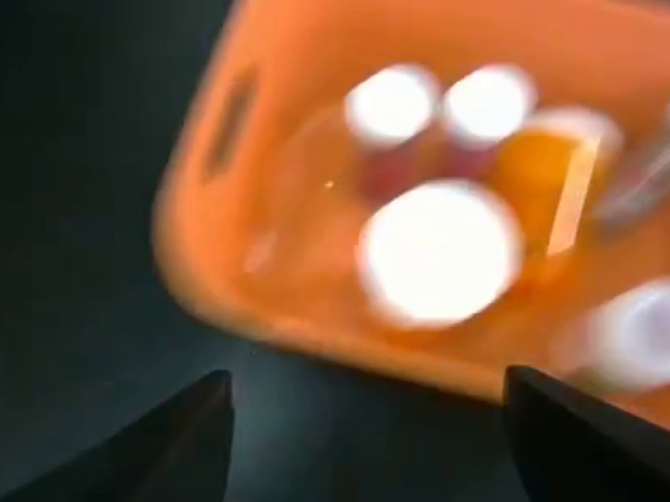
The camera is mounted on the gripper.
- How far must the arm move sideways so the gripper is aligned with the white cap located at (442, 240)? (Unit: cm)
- Right: 2.5 centimeters
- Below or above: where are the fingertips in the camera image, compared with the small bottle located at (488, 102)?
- Below
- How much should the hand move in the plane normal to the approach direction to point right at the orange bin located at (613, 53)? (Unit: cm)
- Right: 9.1 centimeters, then up: 7.0 centimeters
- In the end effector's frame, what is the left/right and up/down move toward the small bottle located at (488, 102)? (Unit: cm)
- Right: 4.6 centimeters, then up: 5.3 centimeters
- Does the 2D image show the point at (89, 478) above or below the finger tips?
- Below
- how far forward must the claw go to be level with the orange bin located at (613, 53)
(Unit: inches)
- Roughly 4.7 inches
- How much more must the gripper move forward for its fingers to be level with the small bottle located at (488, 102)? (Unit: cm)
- Roughly 11.2 centimeters
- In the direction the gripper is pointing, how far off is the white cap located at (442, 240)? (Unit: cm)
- Roughly 7.2 centimeters
